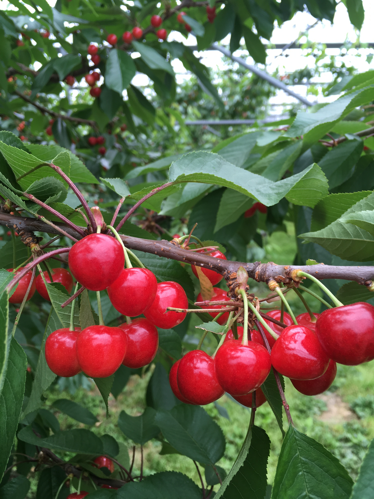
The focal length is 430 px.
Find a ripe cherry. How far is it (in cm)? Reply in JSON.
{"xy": [299, 354], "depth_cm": 17.7}
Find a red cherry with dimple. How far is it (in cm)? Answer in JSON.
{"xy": [241, 367], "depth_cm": 17.3}
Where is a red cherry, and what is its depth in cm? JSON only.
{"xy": [96, 261], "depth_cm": 18.0}
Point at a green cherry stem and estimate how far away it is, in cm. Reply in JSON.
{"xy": [321, 287], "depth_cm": 18.7}
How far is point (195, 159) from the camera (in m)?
0.236
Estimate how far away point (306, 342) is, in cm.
18.0
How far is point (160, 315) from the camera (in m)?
0.207
